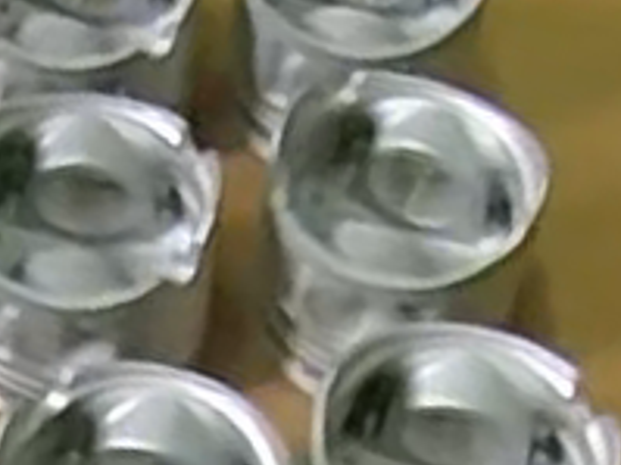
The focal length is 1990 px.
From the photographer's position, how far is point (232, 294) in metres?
0.725

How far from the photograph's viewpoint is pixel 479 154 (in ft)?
2.333

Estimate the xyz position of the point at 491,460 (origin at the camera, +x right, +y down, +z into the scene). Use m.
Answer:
(0.059, 0.074, 0.663)

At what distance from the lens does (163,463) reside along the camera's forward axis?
2.105 feet

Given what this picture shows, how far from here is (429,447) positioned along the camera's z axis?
665 millimetres

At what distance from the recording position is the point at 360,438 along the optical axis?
2.184 ft

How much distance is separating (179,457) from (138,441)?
1.5 centimetres

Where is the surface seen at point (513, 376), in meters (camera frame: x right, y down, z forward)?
(0.064, 0.046, 0.647)

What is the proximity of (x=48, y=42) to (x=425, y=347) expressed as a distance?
0.610 feet

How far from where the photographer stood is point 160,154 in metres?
0.690

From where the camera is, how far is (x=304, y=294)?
688 millimetres

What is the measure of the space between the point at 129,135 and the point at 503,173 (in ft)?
0.431

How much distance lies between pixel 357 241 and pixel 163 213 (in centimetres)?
7.4

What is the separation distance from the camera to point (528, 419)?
65.6cm

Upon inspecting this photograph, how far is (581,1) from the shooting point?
837 mm

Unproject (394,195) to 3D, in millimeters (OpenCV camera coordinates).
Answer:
(30, -14, 725)
